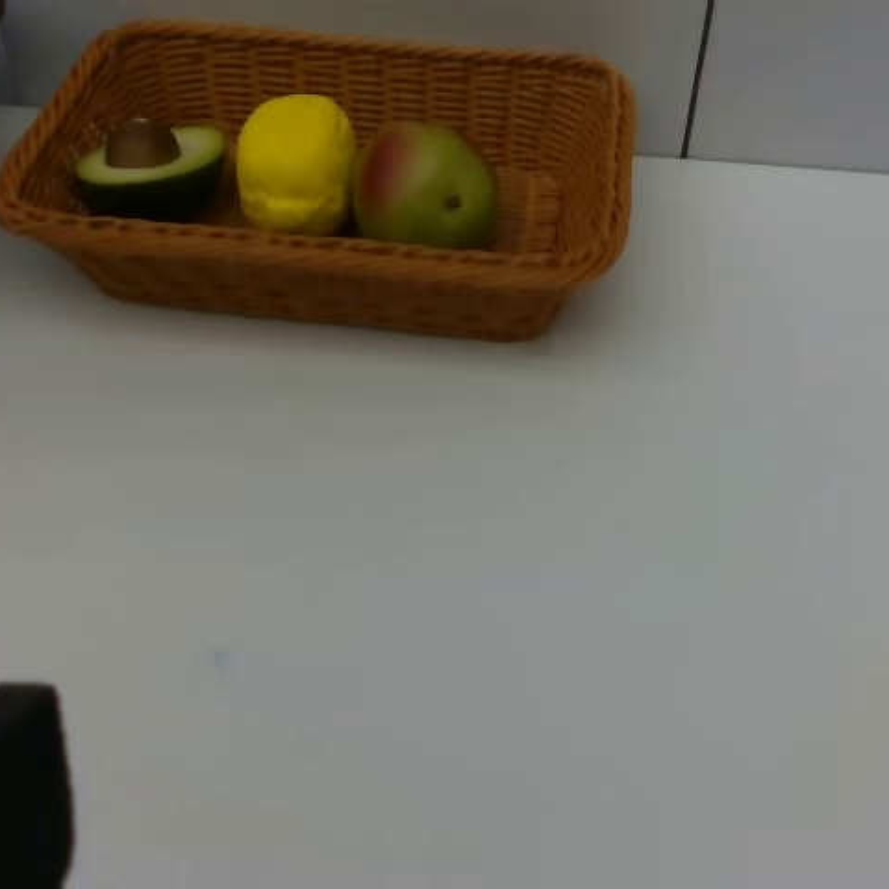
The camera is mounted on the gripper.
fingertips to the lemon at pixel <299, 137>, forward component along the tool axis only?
That'd be 43.6cm.
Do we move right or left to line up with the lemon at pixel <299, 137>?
Should be left.
